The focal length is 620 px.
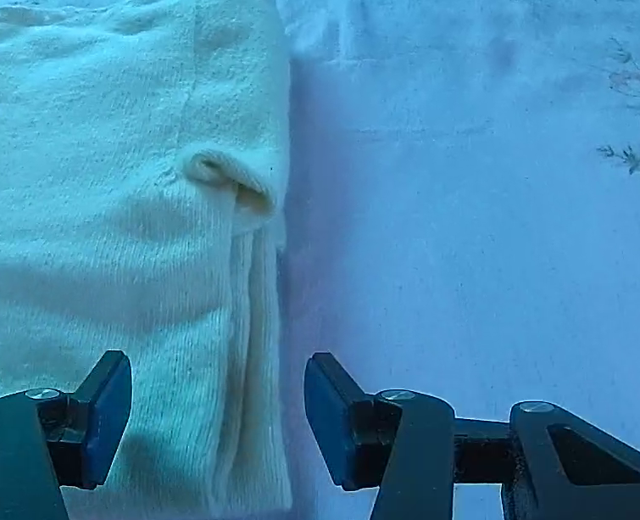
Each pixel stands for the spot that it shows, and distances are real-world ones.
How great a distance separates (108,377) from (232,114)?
0.541 feet

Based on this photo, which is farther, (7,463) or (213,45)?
(213,45)

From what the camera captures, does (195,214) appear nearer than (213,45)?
Yes

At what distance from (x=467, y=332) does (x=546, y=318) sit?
31 millimetres

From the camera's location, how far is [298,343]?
0.21 m

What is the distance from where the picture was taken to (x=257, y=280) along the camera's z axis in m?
0.21

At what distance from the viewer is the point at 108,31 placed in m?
0.32

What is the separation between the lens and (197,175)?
8.75 inches

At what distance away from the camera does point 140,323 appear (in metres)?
0.20

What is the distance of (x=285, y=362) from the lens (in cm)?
20.9

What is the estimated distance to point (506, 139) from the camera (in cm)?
28.4

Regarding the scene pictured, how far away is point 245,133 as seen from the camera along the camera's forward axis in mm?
247

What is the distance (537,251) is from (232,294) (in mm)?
120

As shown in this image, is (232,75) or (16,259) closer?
(16,259)

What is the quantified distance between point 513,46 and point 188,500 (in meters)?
0.29

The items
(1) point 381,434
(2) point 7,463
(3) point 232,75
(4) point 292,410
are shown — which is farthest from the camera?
(3) point 232,75

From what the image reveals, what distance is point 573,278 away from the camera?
0.23 m

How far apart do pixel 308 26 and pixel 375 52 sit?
0.148 ft

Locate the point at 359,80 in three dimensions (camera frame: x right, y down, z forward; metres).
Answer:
(0.022, -0.090, 0.313)

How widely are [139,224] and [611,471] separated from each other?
0.579 feet

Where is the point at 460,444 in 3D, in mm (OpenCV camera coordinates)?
(22, 28, 92)

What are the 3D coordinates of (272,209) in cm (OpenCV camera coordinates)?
(-1.6, -1.8, 21.9)

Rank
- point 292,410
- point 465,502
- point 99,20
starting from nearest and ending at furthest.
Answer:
point 465,502 < point 292,410 < point 99,20
